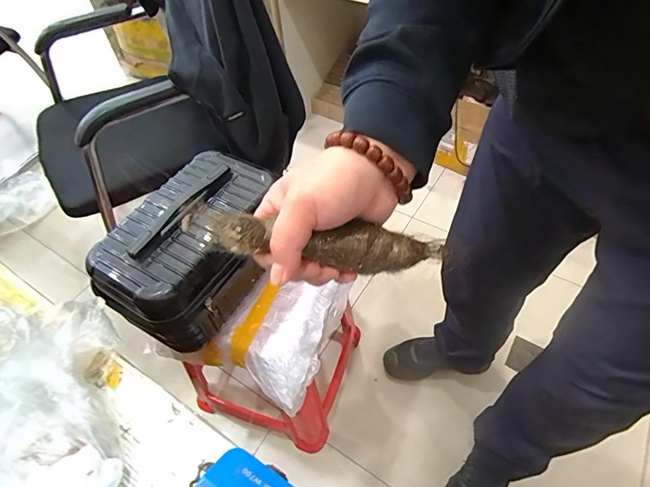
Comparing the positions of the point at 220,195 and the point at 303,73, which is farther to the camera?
the point at 303,73

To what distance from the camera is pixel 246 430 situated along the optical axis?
1.077 m

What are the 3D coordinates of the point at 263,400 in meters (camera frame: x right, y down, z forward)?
(-0.174, 0.446, 1.123)

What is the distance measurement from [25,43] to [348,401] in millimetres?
2159

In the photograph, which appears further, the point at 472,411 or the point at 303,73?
the point at 303,73

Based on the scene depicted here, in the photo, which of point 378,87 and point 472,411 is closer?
point 378,87

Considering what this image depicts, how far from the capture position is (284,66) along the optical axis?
102.9 centimetres

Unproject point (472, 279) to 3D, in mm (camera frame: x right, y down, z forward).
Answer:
(255, 62, 684)

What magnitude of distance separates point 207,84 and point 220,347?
1.979 ft

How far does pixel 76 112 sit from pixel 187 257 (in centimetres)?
94.8

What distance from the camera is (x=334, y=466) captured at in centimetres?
104.1

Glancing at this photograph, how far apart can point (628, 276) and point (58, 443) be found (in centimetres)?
61.3

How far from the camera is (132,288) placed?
0.569 m

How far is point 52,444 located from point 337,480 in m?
0.904

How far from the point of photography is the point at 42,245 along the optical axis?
154.8 cm

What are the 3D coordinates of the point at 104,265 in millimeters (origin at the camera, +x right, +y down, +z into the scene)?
(-336, 34, 604)

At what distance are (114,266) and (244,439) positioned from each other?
68.5 cm

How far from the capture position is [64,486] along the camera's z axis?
0.277 metres

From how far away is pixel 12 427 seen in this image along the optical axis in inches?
11.18

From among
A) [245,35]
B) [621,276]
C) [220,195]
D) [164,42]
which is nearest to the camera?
[621,276]

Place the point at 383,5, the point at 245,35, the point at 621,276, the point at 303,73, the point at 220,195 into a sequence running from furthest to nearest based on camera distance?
the point at 303,73 → the point at 245,35 → the point at 220,195 → the point at 621,276 → the point at 383,5

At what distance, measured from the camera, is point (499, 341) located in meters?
0.981

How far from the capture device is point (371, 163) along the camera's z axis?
28.8 centimetres
